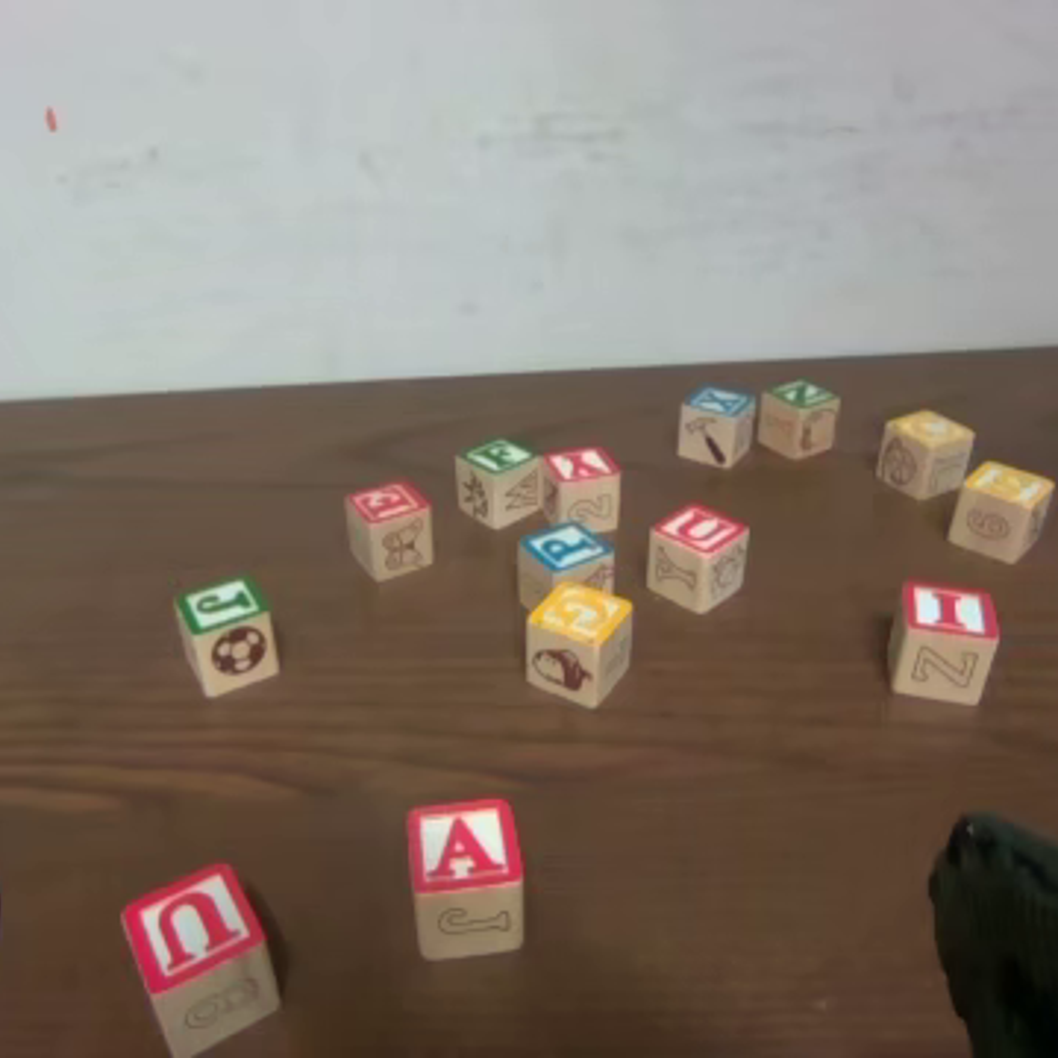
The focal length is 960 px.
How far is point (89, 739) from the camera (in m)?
0.351
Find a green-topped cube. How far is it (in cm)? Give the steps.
Position in the image: (221, 630)
Edge pixels: (213, 586), (246, 686)
Apparent size = √((246 - 213)² + (686 - 586)²) = 105 px
True size ≈ 4.1 cm
Distance from the camera = focal length × true size / apparent size = 960 × 4.1 / 105 = 37.5 cm
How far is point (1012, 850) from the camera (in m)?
0.083
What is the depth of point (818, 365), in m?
0.611
